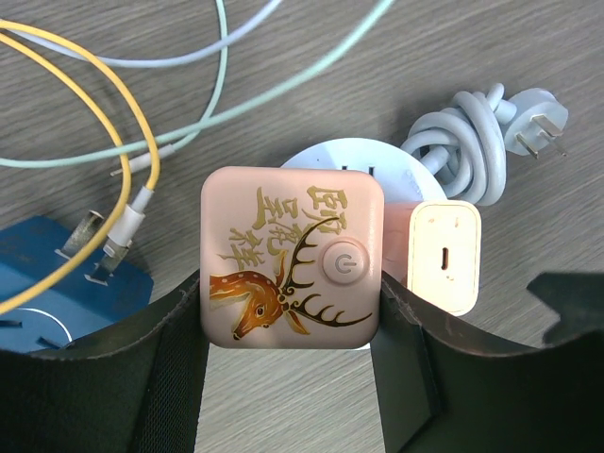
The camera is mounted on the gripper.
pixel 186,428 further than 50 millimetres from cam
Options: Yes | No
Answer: Yes
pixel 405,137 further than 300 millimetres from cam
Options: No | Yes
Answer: No
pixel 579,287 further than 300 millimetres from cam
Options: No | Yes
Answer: No
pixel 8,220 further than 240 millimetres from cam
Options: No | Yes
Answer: No
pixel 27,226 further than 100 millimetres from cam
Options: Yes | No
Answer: Yes
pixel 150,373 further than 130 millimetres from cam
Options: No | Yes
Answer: No
